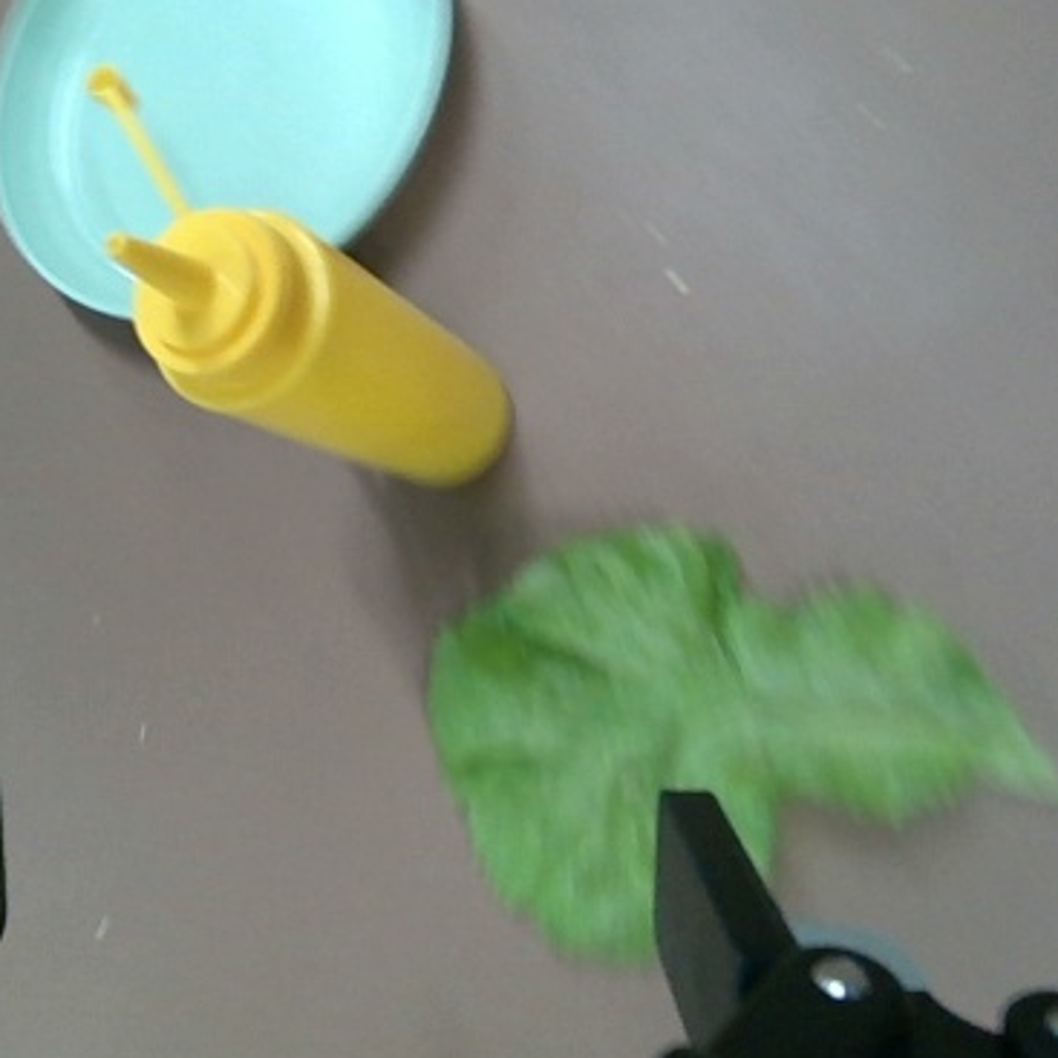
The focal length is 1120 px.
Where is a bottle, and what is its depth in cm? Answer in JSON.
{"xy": [269, 330], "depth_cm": 23.7}
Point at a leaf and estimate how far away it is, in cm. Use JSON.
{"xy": [627, 676], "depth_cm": 32.6}
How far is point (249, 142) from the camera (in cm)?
42.6
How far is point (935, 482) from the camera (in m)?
0.316
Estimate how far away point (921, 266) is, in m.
0.330
